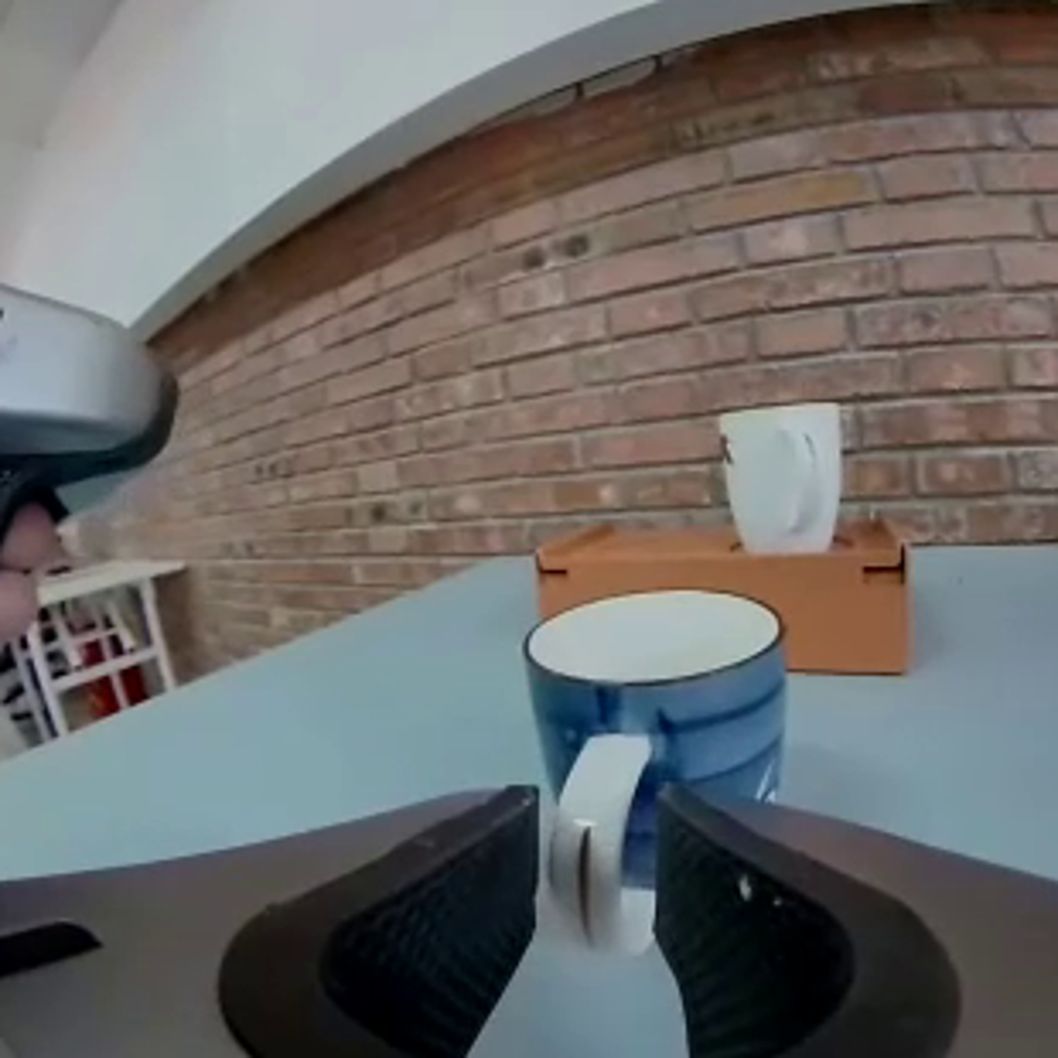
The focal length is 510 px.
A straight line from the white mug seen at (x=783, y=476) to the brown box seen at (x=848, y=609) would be 0.084 m long.
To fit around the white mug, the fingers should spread 0.069 m.
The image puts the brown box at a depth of 0.270 m.
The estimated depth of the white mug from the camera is 0.283 m.
